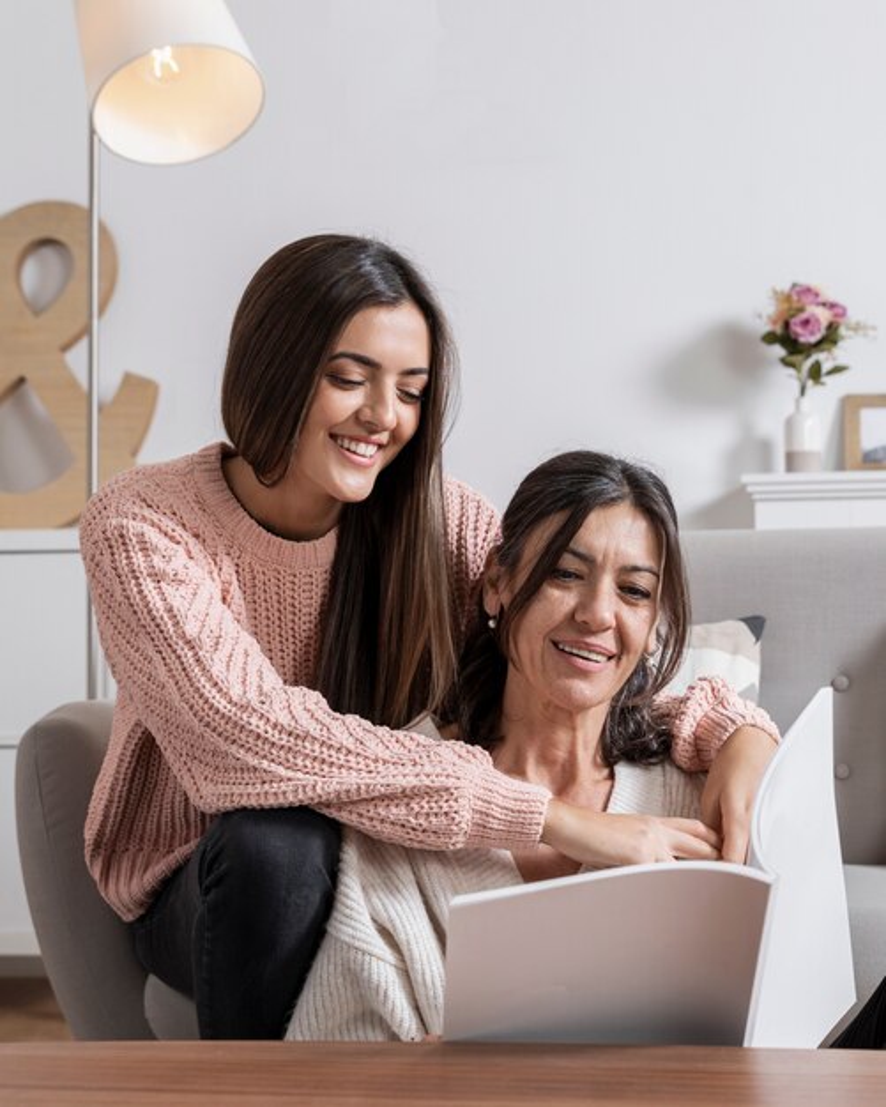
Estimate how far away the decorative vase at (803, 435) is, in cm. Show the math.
Edges: (803, 397), (802, 473)
Actual size ≈ 16.9 cm
Size in pixels = √((803 - 802)² + (473 - 397)²) = 76 px
Focal length ≈ 1530 px
Depth = focal length × actual size / size in pixels = 1530 × 16.9 / 76 = 340.2 cm
